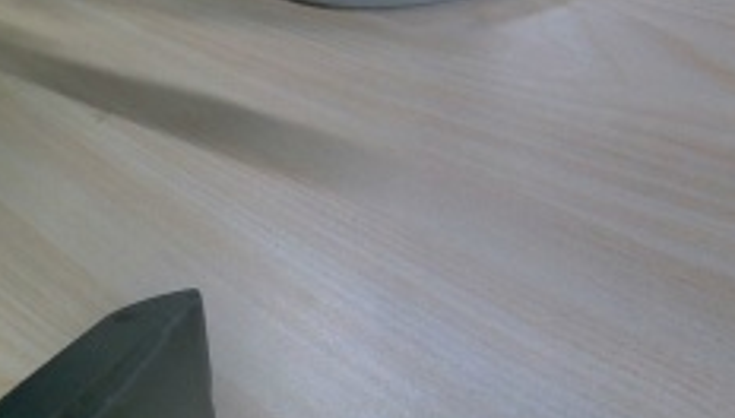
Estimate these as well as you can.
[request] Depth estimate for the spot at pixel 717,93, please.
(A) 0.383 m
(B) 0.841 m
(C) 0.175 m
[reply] (C)
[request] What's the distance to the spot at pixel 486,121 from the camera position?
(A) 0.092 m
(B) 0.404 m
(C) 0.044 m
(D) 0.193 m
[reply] (D)
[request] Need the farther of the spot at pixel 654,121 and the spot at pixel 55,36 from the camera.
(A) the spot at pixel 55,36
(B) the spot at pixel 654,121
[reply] (A)
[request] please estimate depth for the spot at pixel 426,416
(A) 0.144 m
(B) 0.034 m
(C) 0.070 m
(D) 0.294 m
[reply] (A)
